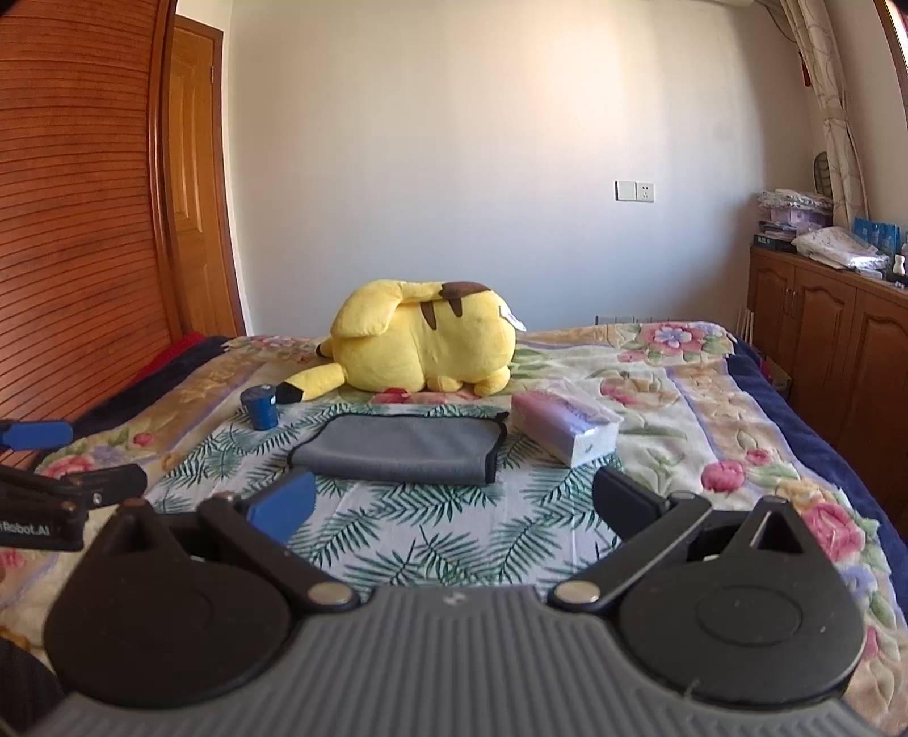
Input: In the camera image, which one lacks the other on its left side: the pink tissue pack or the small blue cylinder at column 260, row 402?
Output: the small blue cylinder
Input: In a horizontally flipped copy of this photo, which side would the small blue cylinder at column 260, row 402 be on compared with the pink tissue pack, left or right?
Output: right
